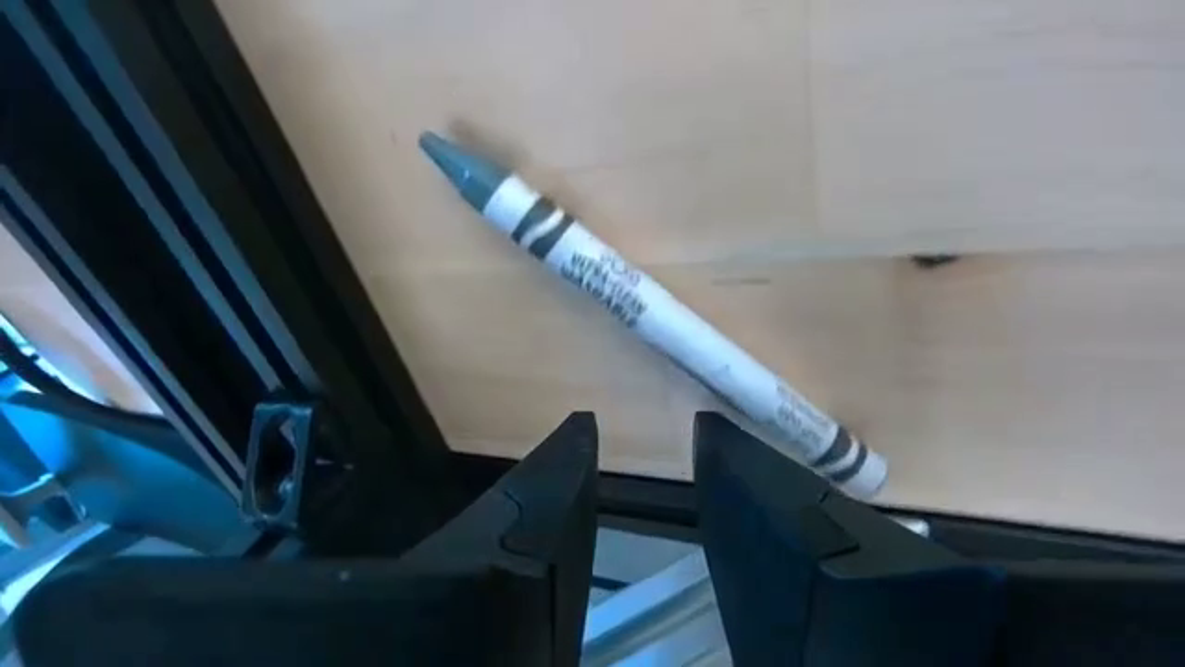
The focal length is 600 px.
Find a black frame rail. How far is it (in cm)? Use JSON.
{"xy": [278, 278], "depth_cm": 12.4}
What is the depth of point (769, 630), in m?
0.07
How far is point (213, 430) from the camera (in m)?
0.16
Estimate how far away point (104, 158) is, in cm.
12.6
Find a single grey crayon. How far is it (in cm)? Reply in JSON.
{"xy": [647, 310], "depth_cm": 10.2}
